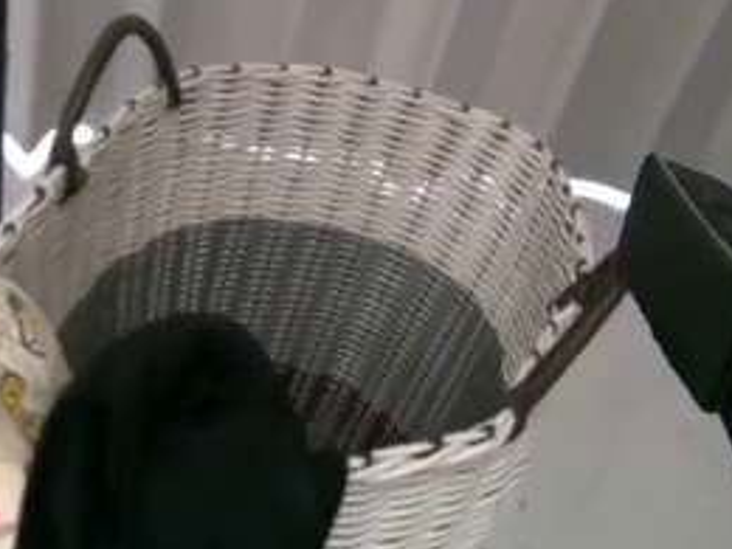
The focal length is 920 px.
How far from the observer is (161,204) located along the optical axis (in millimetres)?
690

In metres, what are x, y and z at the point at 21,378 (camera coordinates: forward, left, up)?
(0.346, 0.136, -0.042)

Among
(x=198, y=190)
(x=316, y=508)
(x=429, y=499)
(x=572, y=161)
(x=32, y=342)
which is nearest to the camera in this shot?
(x=32, y=342)

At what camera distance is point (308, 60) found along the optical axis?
1340 millimetres

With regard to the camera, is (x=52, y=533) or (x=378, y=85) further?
(x=378, y=85)

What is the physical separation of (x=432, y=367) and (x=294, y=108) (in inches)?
10.56

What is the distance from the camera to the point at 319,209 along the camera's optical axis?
0.788 meters

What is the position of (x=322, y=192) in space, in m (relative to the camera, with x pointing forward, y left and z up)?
(0.778, 0.040, 0.070)

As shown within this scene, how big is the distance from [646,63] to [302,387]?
85.2cm

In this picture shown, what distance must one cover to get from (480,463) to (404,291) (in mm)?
379

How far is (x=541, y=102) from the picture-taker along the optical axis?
1441mm

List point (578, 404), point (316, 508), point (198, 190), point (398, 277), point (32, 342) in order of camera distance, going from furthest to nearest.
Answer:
point (578, 404), point (398, 277), point (198, 190), point (316, 508), point (32, 342)

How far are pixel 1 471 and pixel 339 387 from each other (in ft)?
1.780

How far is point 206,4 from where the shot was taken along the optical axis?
122.4 cm

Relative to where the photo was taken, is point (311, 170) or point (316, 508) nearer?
point (316, 508)

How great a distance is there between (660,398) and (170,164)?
82.3cm

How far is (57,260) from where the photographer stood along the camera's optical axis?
553 mm

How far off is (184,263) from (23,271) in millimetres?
254

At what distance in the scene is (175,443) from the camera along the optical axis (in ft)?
1.221

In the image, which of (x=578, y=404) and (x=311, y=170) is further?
(x=578, y=404)

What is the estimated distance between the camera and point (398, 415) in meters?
0.869

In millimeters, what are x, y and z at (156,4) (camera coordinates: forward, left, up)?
(1175, 282, 363)

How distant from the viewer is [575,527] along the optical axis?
3.414 ft
